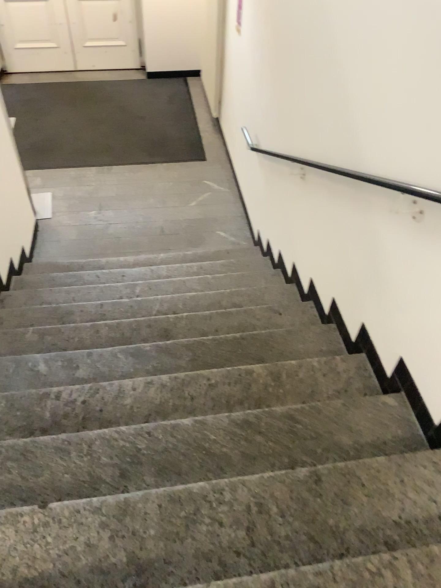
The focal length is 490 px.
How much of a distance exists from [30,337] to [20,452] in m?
1.02

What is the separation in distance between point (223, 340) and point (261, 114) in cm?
177

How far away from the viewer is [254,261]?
151 inches

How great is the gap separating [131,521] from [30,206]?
349 centimetres

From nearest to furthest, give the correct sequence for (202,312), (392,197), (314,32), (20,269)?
1. (392,197)
2. (314,32)
3. (202,312)
4. (20,269)

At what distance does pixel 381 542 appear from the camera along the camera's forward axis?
4.32 ft

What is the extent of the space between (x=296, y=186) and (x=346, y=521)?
1.93 m

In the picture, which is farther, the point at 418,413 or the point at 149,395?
the point at 149,395

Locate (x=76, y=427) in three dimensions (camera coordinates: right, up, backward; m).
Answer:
(-0.55, -0.54, -1.87)

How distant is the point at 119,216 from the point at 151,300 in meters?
1.77

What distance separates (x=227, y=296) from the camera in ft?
10.2

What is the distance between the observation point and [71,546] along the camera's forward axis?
1329 mm

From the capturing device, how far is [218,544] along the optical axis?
135 centimetres

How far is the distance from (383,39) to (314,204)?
97 centimetres

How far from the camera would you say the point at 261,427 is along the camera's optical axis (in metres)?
1.78

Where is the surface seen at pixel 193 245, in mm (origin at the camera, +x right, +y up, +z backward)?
(-230, 364, -4211)

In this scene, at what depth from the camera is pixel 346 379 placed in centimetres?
206

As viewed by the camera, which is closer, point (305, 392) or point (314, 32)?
point (305, 392)

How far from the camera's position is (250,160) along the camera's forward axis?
387 centimetres

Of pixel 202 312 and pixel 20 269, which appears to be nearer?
pixel 202 312

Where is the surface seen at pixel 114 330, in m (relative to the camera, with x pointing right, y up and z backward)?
(-0.57, -0.23, -2.65)

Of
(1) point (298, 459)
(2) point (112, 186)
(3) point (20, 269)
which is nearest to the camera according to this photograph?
(1) point (298, 459)

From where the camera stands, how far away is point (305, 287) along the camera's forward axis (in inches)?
113
